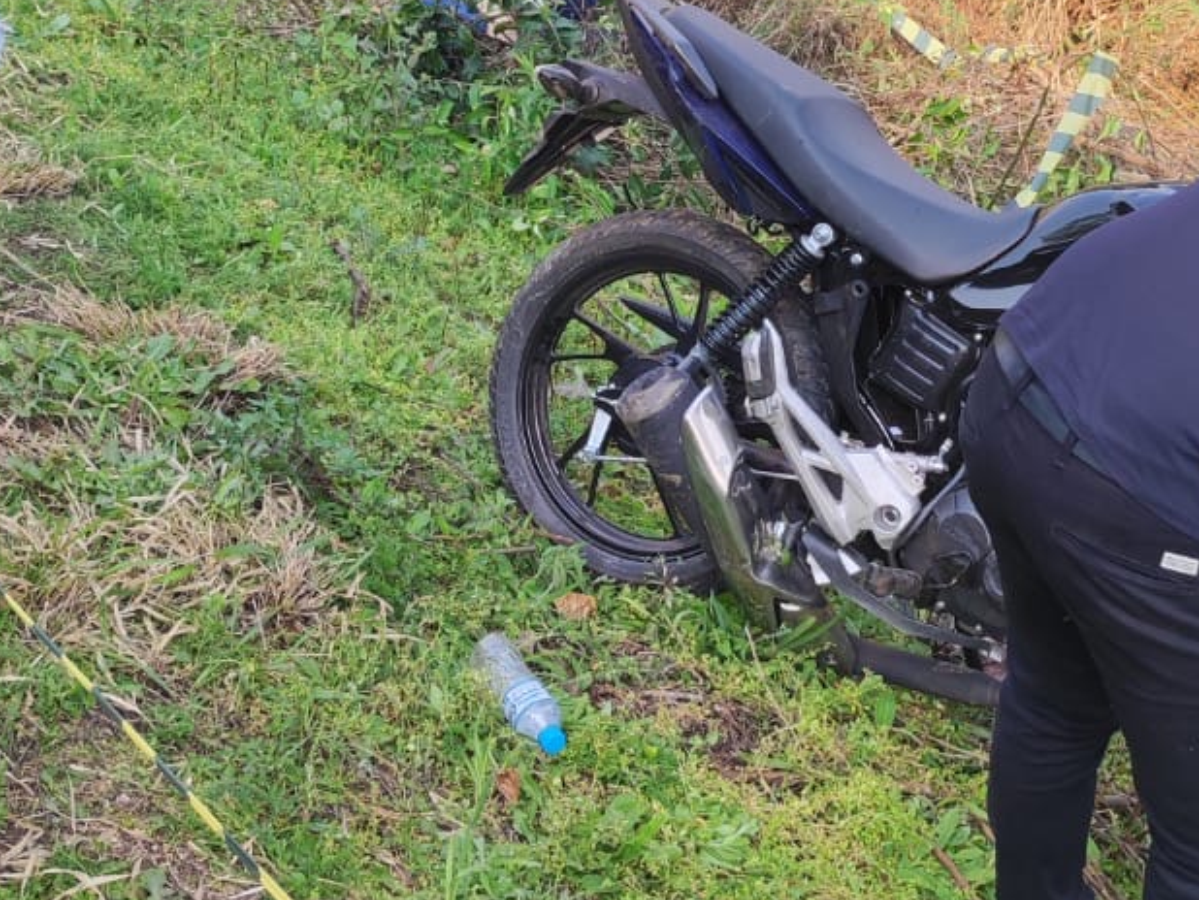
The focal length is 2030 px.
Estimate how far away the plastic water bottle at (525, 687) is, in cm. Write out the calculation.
Edges: (478, 641), (562, 752)
Actual span ~ 23.1 cm
Span in pixels = sqrt((562 - 478)**2 + (752 - 641)**2) = 139 px
Distance = focal length * actual span / span in pixels = 2030 * 23.1 / 139 = 337.4 cm
